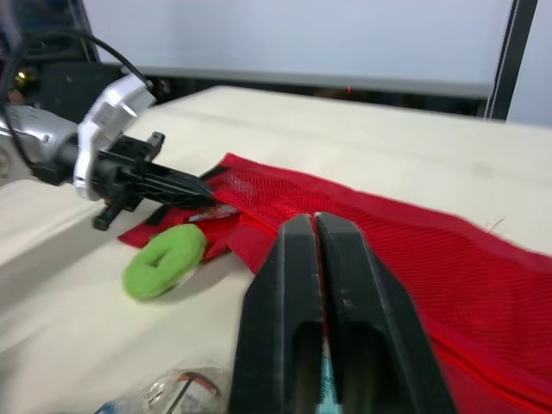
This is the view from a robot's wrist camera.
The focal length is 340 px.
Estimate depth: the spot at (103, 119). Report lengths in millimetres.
The camera is 256 mm from the spot at (103, 119).
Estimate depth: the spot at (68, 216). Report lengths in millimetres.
The camera is 376 mm from the spot at (68, 216).
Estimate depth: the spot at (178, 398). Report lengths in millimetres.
The camera is 176 mm from the spot at (178, 398).
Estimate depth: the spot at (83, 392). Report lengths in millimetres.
The camera is 196 mm from the spot at (83, 392).
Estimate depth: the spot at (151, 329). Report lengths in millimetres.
The camera is 235 mm from the spot at (151, 329).
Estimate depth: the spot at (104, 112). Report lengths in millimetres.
The camera is 252 mm from the spot at (104, 112).
